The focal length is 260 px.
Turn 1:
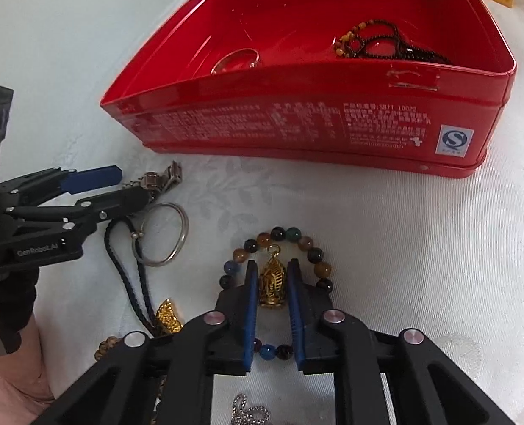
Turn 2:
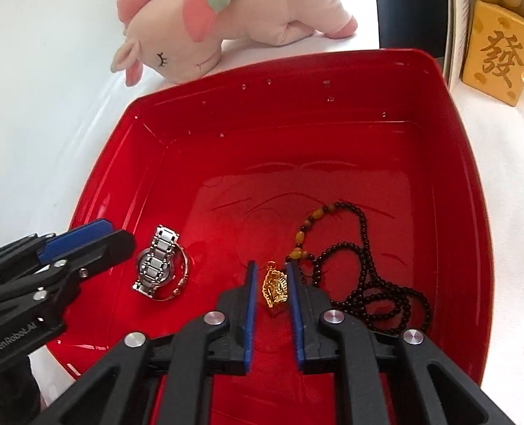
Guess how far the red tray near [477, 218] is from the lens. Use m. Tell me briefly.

Roughly 0.076 m.

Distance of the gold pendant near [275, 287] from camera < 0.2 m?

yes

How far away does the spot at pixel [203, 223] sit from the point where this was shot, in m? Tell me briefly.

Somewhere near 0.200 m.

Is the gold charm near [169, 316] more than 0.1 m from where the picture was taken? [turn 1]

yes

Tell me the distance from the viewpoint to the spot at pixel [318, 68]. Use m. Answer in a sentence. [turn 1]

That's 0.080 m.

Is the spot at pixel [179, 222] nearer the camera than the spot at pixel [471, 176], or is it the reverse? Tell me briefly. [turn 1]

The spot at pixel [471, 176].

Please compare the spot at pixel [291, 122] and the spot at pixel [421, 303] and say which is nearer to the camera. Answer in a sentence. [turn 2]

That's the spot at pixel [421, 303].

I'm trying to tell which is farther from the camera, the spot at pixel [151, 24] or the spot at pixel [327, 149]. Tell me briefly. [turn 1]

The spot at pixel [151, 24].

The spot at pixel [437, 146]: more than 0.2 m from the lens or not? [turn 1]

no

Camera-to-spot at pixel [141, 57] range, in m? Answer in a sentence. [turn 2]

That's 0.245 m.

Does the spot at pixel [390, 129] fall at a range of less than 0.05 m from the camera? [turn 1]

no

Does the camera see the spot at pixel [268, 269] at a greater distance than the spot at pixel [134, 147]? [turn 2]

no

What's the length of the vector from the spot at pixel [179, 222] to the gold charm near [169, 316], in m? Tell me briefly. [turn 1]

About 0.062 m.

